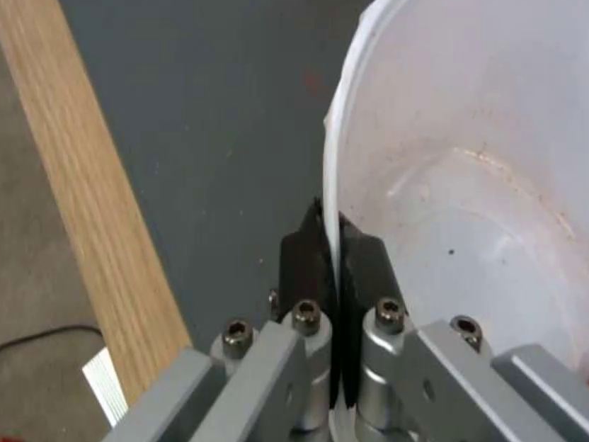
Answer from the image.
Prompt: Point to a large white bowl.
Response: 493,185

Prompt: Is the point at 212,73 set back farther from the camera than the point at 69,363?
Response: No

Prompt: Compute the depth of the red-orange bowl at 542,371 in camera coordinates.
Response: No red-orange bowl in view, so I can't say.

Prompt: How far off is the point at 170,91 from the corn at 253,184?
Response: I'd need a view that shows the corn, and this one doesn't.

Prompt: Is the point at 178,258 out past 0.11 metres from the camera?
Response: Yes

